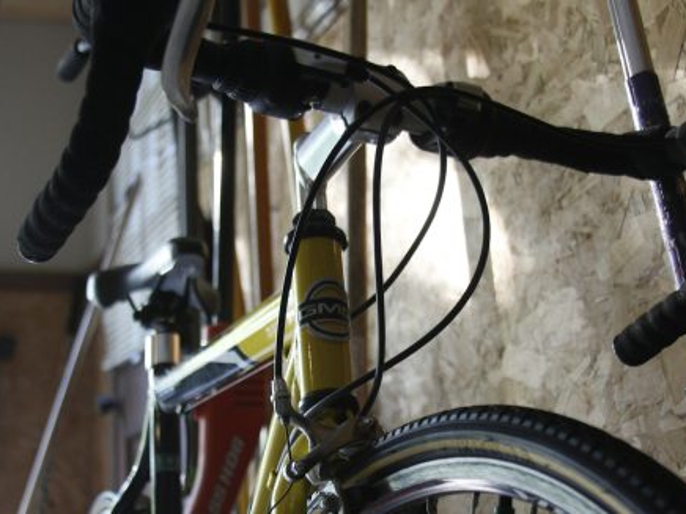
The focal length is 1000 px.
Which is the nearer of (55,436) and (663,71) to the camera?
(663,71)

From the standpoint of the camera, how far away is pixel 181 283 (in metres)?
1.41

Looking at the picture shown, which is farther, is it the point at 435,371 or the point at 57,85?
the point at 57,85

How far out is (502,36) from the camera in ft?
4.70

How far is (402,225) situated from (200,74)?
1.01m

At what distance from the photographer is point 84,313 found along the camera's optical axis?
117 inches

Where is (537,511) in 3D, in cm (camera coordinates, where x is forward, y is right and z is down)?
(59, 11, 15)

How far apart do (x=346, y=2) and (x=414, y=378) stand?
2.35 feet

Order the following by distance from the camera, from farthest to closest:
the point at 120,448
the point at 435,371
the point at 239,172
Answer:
1. the point at 120,448
2. the point at 239,172
3. the point at 435,371

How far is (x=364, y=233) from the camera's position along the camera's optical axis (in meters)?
1.52

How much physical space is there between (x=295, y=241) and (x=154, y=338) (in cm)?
73

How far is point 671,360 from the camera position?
3.69 ft

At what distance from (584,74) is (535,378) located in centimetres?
40

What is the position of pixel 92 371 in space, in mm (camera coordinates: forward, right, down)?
(3082, -780, 357)

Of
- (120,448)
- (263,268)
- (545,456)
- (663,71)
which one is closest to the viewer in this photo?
(545,456)

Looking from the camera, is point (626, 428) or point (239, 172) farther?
point (239, 172)

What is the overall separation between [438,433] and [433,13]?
1123mm

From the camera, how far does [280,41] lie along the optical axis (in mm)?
687

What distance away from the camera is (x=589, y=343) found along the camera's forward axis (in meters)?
1.24

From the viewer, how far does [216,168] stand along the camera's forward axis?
1852 millimetres

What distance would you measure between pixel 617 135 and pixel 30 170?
103 inches

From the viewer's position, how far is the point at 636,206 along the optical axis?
3.89 feet

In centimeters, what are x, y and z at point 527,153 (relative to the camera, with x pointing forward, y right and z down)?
(71, 13, -7)
